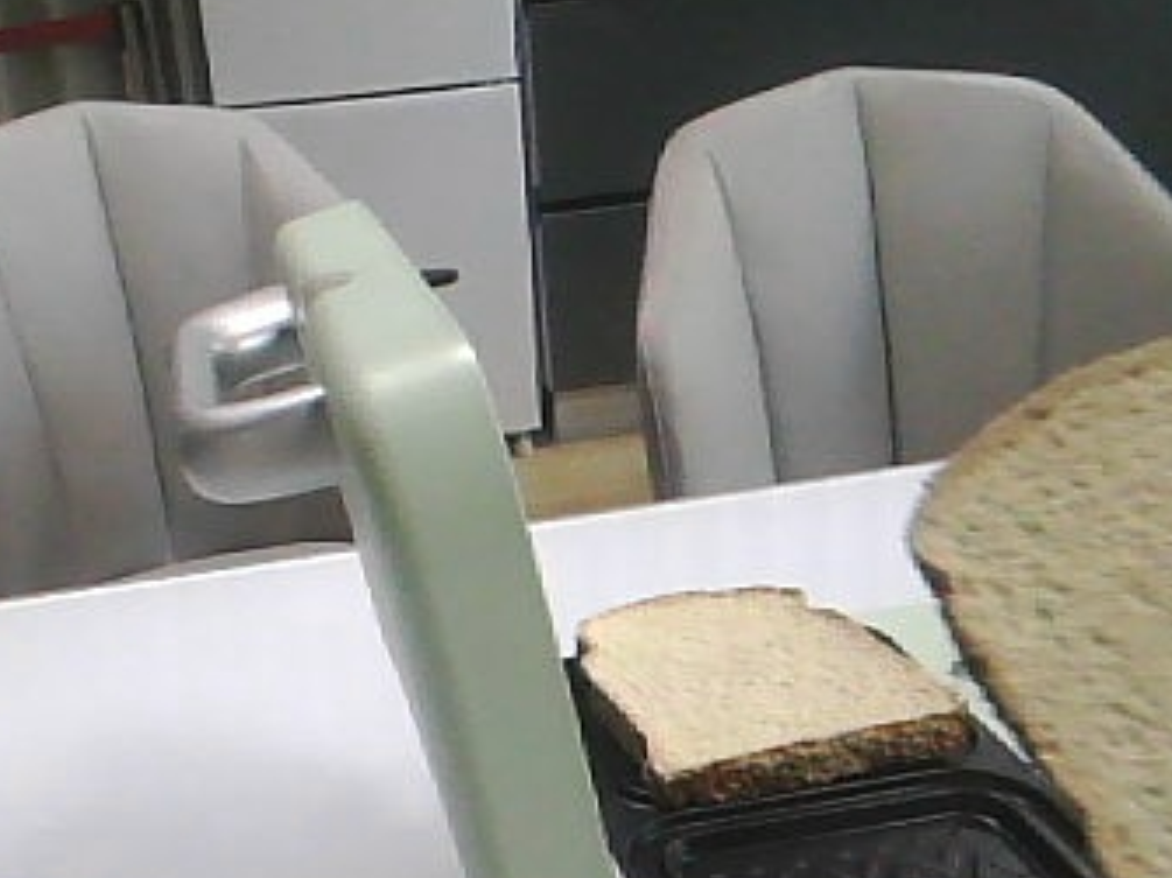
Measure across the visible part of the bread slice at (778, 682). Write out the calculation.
Physical size ≈ 10.9 cm
Edge pixels: (606, 717), (908, 656)
Size in the image = √((908 − 606)² + (717 − 656)²) = 308 px
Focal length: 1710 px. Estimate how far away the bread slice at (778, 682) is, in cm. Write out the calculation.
Depth = focal length × physical size ÷ size in the image = 1710 × 10.9 ÷ 308 = 60.5 cm
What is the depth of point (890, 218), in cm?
145.9
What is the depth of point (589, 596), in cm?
85.6
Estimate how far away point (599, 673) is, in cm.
60.8
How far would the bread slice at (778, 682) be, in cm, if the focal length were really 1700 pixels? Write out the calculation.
Depth = focal length × physical size ÷ size in the image = 1700 × 10.9 ÷ 308 = 60.2 cm
